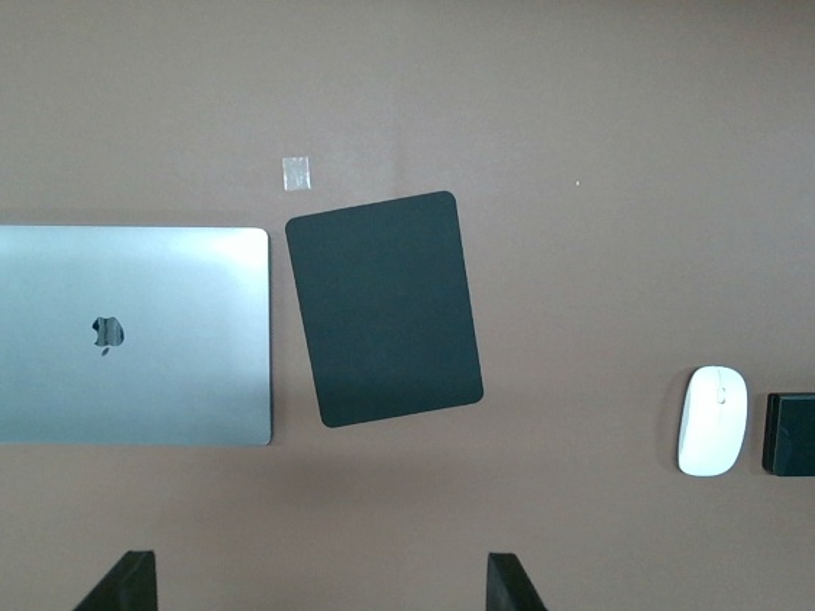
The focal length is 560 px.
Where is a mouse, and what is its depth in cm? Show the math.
Pixel: (715, 411)
Edge pixels: (707, 475), (720, 366)
Size in pixels = √((720 − 707)² + (475 − 366)²) = 110 px
Real size ≈ 11.2 cm
Distance from the camera = focal length × real size / size in pixels = 560 × 11.2 / 110 = 57.0 cm
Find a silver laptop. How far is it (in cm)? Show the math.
Pixel: (100, 333)
Edge pixels: (106, 444), (109, 228)
Size in pixels = √((109 − 106)² + (444 − 228)²) = 216 px
Real size ≈ 21.0 cm
Distance from the camera = focal length × real size / size in pixels = 560 × 21.0 / 216 = 54.4 cm
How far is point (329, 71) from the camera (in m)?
0.511
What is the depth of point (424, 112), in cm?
51.7
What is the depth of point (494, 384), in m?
0.556
